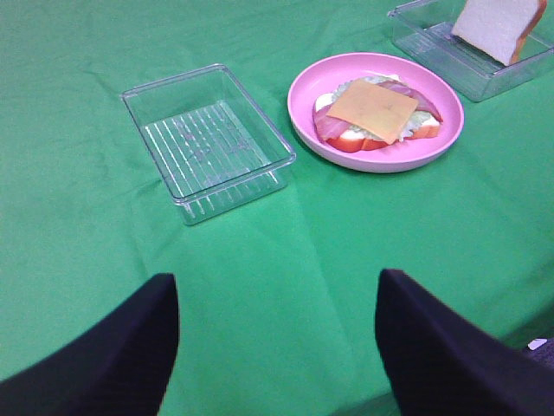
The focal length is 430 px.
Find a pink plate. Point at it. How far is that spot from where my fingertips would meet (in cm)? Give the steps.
Where the fingertips would meet: at (275, 301), depth ~ 12.1 cm
Pink plate: at (324, 75), depth ~ 58.1 cm
Ahead = object depth - fingertip depth = 58.1 - 12.1 = 46.0 cm
Right of the fingertips ~ 6.6 cm
Down from the fingertips ~ -18.5 cm
Straight-line distance = sqrt(ahead**2 + right**2 + down**2) = sqrt(46.0**2 + 6.6**2 + (-18.5)**2) = 50.0 cm
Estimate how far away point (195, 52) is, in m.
0.65
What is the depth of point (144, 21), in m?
0.71
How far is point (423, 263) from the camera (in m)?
0.41
